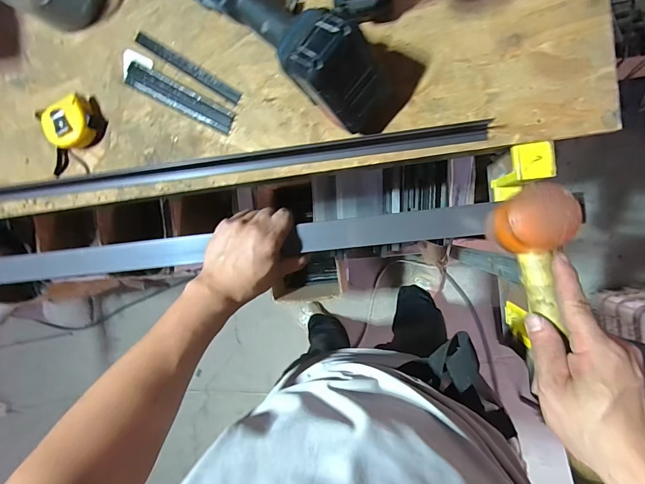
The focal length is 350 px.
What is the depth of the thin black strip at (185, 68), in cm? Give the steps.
Edge pixels: (136, 34), (239, 100)
Physical size ≈ 16.8 cm
Apparent size = √((239 − 136)² + (100 − 34)²) = 122 px
Distance = focal length × physical size / apparent size = 350 × 16.8 / 122 = 48.2 cm
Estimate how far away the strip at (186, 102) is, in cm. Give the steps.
Edge pixels: (126, 70), (232, 125)
Physical size ≈ 16.4 cm
Apparent size = √((232 − 126)² + (125 − 70)²) = 119 px
Distance = focal length × physical size / apparent size = 350 × 16.4 / 119 = 48.2 cm
